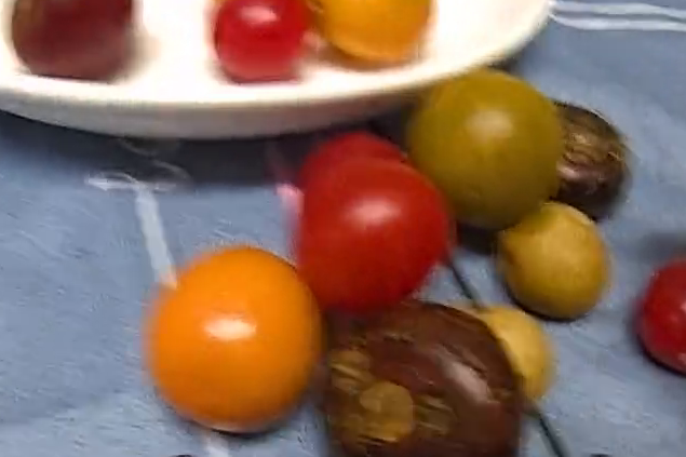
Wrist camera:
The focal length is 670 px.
Prompt: Is the orange tomato at (234, 339) skinnier than 0.02 m?
A. No B. Yes
Response: A

Prompt: If the robot picked up the dark brown fruit at (424, 418), which horizontal direction would it need to carry it to reach the orange tomato at (234, 339)?
A. left B. right
Response: A

Prompt: Toward the green-yellow fruit at (485, 148): must the orange tomato at (234, 339) shift left or right in the frame?
A. right B. left
Response: A

Prompt: Tell me whether the green-yellow fruit at (485, 148) needs to go down or up in the image to reach the dark brown fruit at (424, 418).
A. up B. down
Response: B

Prompt: For moving the dark brown fruit at (424, 418) to the orange tomato at (234, 339), state the direction in the image: up or down.
A. down B. up
Response: B

